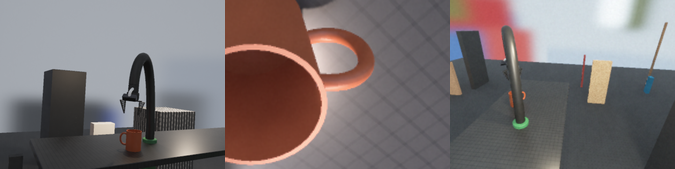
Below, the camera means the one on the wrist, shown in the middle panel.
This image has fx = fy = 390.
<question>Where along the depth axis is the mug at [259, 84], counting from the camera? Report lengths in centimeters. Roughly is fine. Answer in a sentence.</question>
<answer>From the lens, the mug at [259, 84] is about 30 cm away.</answer>
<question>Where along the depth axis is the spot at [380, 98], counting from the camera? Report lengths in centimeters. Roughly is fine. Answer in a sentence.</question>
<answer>From the lens, the spot at [380, 98] is about 35 cm away.</answer>
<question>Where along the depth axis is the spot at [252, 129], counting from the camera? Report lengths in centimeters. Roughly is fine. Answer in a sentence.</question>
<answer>From the lens, the spot at [252, 129] is about 25 cm away.</answer>
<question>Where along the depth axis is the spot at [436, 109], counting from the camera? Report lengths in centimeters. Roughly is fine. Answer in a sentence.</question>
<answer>From the lens, the spot at [436, 109] is about 37 cm away.</answer>
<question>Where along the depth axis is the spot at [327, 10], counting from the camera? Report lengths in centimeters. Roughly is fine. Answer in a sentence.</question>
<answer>From the lens, the spot at [327, 10] is about 30 cm away.</answer>
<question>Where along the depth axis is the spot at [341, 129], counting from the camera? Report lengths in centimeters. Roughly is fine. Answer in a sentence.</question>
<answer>From the lens, the spot at [341, 129] is about 36 cm away.</answer>
